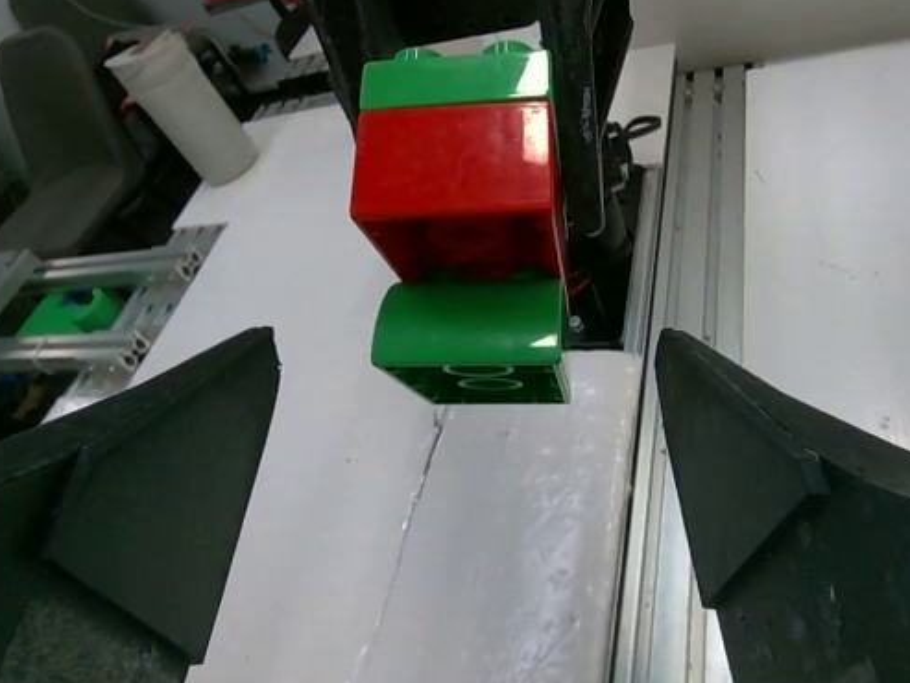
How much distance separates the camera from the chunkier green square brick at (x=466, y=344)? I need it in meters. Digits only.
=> 0.121
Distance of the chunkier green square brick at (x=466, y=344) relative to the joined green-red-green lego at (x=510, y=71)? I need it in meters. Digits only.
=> 0.045
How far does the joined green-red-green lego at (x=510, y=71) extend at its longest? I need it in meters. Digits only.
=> 0.031
